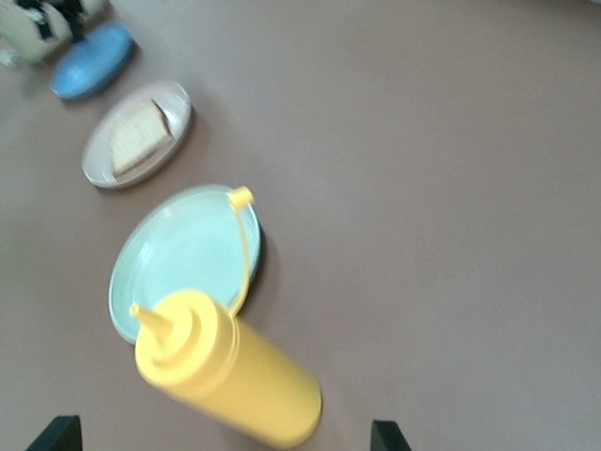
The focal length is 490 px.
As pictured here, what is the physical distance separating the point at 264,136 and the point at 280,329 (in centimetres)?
27.7

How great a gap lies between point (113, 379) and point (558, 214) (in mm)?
453

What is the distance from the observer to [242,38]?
80.4 centimetres

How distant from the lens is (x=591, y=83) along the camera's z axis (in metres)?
0.47

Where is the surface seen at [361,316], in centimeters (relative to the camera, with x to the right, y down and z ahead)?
(5.2, 8.0, 42.9)

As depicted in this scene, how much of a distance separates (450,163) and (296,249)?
170 millimetres

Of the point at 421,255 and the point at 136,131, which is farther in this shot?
the point at 136,131

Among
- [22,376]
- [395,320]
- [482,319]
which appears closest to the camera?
[482,319]

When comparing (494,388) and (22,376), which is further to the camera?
(22,376)

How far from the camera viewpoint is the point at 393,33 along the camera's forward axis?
25.17 inches

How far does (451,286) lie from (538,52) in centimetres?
27.2

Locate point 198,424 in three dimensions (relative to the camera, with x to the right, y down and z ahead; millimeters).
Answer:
(-92, 182, 432)

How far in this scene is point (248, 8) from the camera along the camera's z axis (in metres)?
0.85

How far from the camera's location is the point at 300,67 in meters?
0.69

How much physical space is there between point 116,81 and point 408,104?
2.032ft

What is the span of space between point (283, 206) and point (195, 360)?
0.976ft

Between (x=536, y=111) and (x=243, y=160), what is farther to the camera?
(x=243, y=160)

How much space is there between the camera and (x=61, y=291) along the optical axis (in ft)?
2.08

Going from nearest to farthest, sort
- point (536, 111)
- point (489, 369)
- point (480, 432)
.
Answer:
point (480, 432) → point (489, 369) → point (536, 111)

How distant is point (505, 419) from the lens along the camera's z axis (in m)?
0.34

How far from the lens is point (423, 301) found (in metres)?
0.41

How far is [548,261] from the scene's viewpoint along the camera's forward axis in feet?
1.28

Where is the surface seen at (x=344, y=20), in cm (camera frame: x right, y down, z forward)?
(6.0, -28.3, 70.2)
